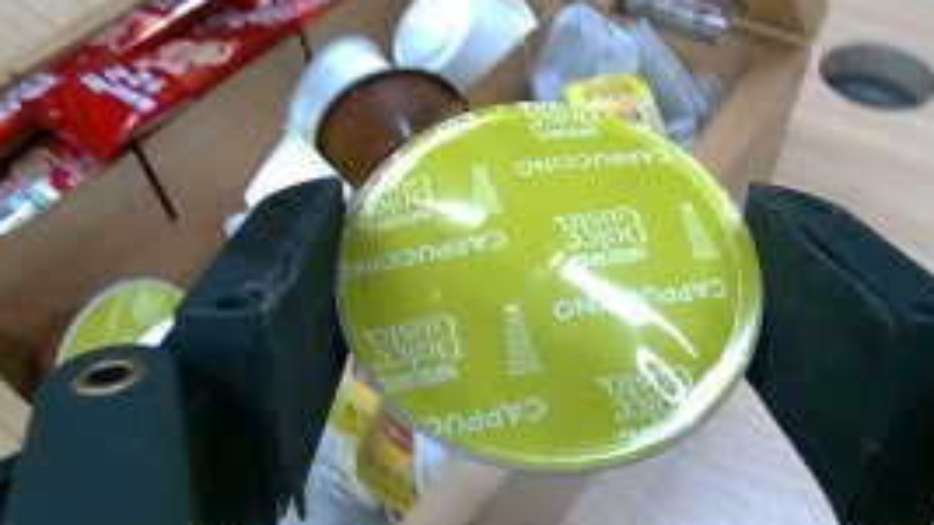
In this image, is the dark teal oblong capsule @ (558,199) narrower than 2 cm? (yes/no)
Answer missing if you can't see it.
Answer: missing
